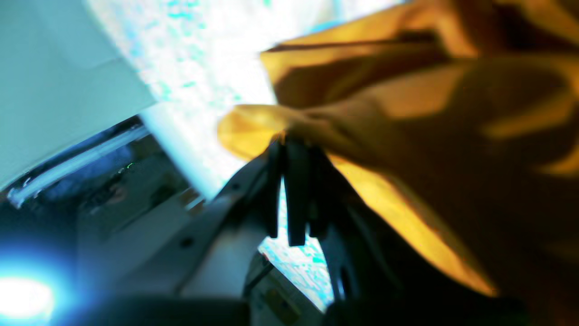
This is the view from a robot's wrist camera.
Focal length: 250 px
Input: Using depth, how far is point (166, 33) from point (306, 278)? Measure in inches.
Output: Around 22.0 inches.
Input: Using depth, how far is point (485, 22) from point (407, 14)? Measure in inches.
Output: Around 1.1 inches.
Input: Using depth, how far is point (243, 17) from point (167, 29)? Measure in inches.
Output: Around 6.7 inches.
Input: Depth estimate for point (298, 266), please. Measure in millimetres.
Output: Depth: 579 millimetres.
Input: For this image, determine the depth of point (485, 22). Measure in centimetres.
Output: I'd say 8.8 centimetres.
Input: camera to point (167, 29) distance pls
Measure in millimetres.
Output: About 286 millimetres from the camera.
